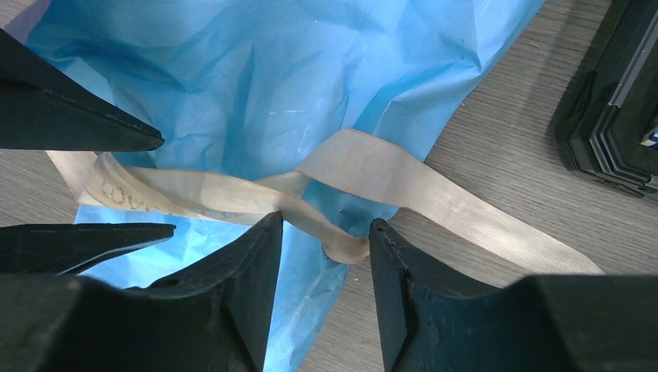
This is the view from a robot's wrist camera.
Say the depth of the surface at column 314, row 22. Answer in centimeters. 15.2 cm, roughly.
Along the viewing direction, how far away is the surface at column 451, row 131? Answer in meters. About 0.201 m from the camera.
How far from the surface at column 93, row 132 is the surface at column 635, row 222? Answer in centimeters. About 27.3 cm, straight-line.
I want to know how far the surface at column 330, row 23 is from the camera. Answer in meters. Looks like 0.151 m.
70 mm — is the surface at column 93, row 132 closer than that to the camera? no
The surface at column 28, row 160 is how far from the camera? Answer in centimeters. I'd say 26.7 cm.
